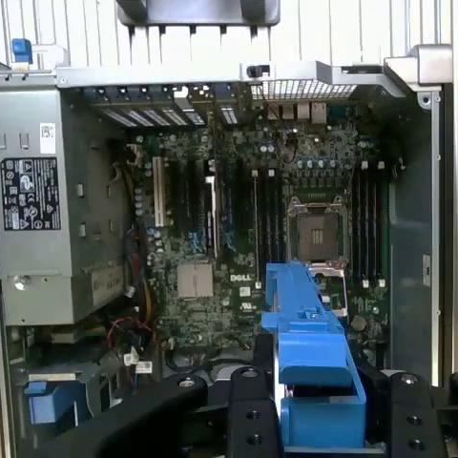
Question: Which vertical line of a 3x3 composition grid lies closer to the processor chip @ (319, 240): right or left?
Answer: right

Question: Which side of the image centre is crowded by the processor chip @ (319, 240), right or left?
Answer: right

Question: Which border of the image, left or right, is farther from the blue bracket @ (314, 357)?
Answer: left

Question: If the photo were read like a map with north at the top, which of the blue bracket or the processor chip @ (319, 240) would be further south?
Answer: the blue bracket

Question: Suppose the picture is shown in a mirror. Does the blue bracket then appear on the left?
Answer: yes

